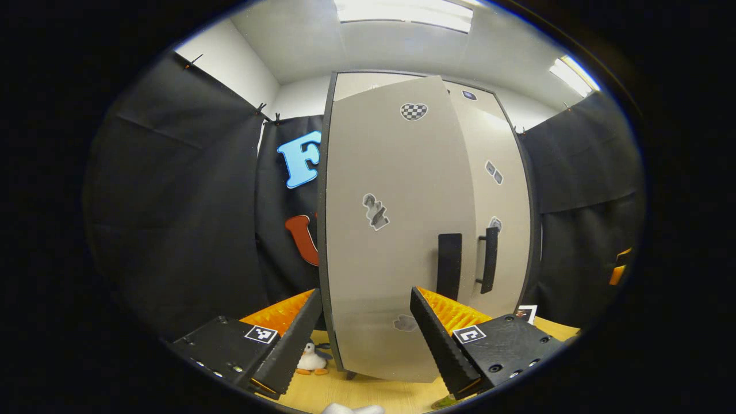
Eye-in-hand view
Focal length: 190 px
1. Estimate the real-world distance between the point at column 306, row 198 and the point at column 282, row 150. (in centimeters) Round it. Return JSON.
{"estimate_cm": 35}
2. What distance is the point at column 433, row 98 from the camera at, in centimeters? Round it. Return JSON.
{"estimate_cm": 25}
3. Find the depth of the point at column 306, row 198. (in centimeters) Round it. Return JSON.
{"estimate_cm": 93}
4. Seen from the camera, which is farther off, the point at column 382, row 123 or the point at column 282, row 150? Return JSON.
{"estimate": "point at column 282, row 150"}
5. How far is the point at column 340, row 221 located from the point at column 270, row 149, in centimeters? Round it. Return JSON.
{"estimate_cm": 89}
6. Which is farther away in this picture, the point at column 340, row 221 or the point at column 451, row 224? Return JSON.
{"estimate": "point at column 340, row 221"}
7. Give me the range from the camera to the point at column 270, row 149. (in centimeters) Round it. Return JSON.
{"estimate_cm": 90}
